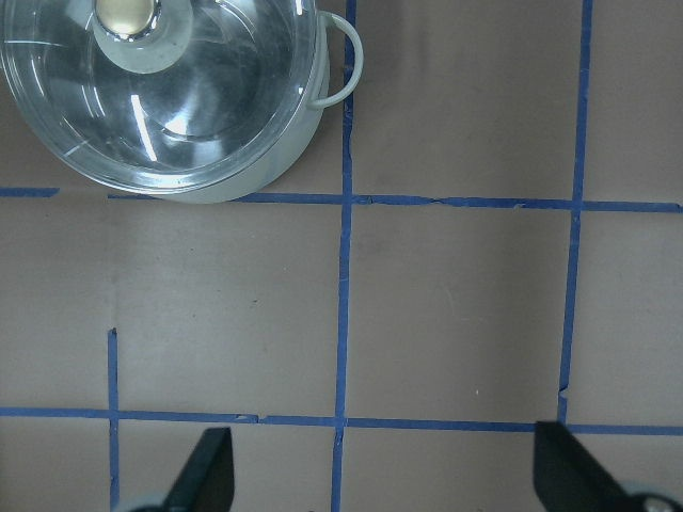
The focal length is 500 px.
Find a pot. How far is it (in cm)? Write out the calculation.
Pixel: (247, 172)
Opposite edges: (16, 101), (339, 101)
Apparent span = 339 - 16 = 323 px
Real span ≈ 24.6 cm
Depth = focal length × real span / apparent span = 500 × 24.6 / 323 = 38.1 cm
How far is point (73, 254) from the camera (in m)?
0.53
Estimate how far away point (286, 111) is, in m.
0.38
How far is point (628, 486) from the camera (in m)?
0.53
